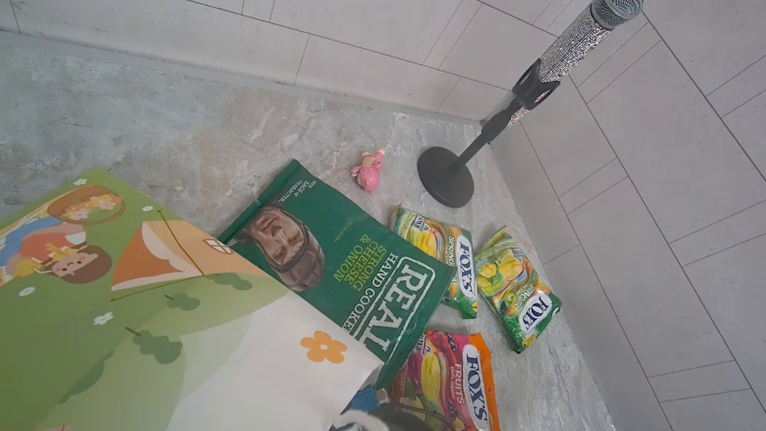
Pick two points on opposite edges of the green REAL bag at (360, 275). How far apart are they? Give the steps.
True span ~ 26.3 cm
Edge pixels: (266, 187), (422, 334)
Apparent span = sqrt((422 - 266)**2 + (334 - 187)**2) = 214 px
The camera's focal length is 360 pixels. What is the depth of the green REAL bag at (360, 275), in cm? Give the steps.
Depth = focal length * true span / apparent span = 360 * 26.3 / 214 = 44.2 cm
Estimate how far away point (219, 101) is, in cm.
49.6
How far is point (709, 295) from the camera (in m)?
0.542
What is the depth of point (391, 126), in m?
0.656
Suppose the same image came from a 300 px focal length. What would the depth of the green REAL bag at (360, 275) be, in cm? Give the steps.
Depth = focal length * true span / apparent span = 300 * 26.3 / 214 = 36.9 cm
